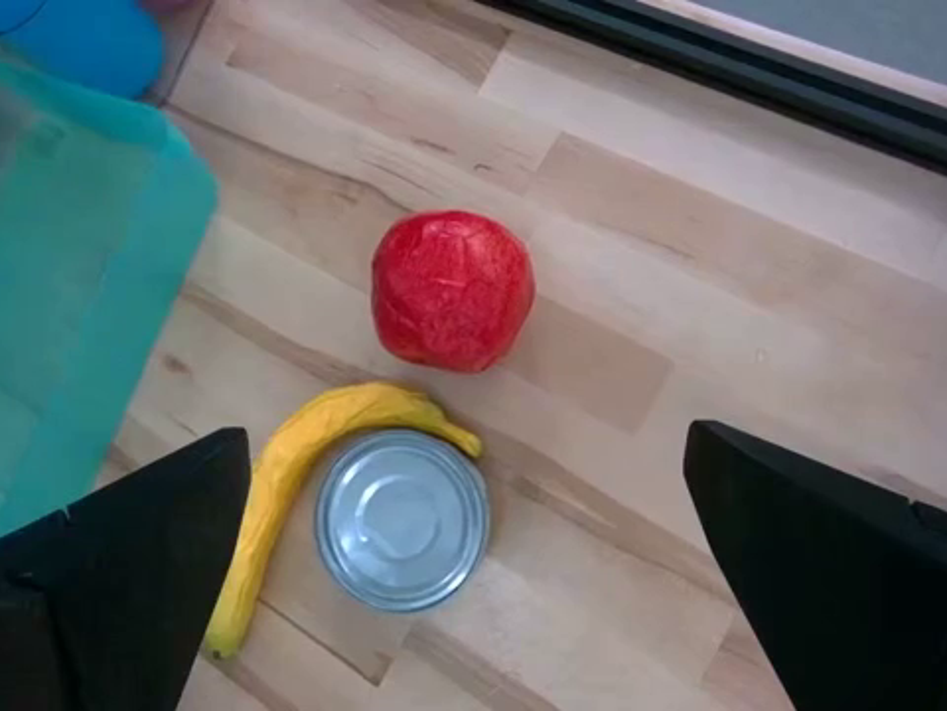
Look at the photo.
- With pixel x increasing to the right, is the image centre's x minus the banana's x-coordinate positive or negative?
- positive
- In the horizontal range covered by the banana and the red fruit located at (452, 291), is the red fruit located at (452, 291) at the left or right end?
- right
